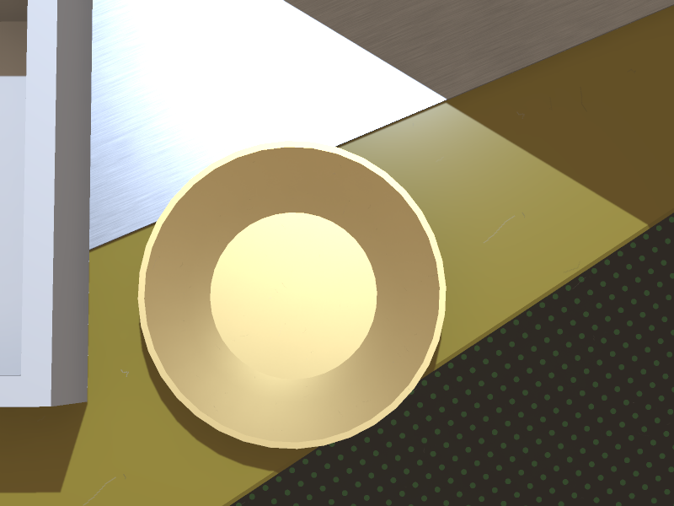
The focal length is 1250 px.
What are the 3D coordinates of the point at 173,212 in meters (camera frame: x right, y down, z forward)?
(-0.077, -0.019, 0.592)

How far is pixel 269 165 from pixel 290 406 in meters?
0.115

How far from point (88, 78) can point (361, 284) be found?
16.7 centimetres

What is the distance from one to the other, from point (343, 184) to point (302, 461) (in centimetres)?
77.8

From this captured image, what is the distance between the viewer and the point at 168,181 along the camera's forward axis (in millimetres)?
613

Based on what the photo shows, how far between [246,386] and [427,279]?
0.330 feet

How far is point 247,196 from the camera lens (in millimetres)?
604

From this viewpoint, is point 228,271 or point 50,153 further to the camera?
point 228,271

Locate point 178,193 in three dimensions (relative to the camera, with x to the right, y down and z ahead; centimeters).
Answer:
(-7.5, -2.8, 59.2)

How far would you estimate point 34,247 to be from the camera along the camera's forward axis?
0.535 meters

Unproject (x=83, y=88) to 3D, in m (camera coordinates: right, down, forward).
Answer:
(-0.122, -0.079, 0.599)

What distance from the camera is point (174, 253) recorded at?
1.957 feet

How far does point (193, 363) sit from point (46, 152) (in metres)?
0.124

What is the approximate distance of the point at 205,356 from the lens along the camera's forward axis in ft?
1.962

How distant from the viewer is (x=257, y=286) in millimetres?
607

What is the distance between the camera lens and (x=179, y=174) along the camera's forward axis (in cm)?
61.3

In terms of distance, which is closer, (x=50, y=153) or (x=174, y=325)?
(x=50, y=153)

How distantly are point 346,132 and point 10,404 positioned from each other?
207 millimetres

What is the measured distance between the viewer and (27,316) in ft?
1.746

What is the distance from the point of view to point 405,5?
0.620 metres
